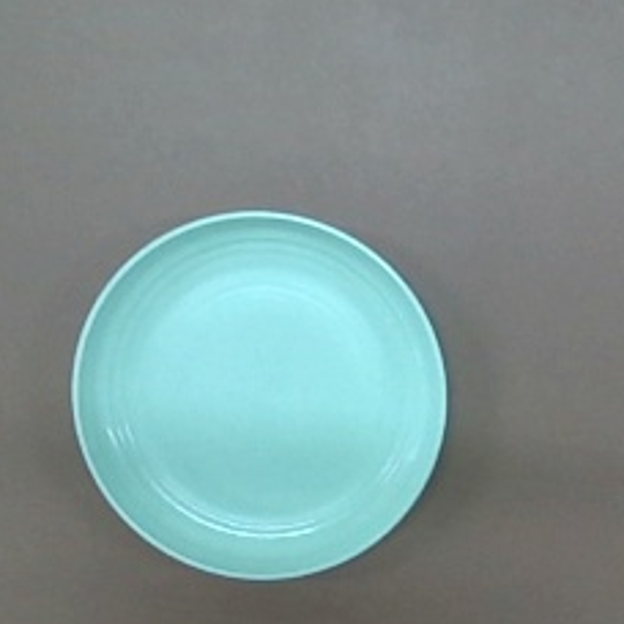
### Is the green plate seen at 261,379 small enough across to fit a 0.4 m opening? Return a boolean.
True

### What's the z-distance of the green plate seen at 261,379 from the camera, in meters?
Around 0.581 m

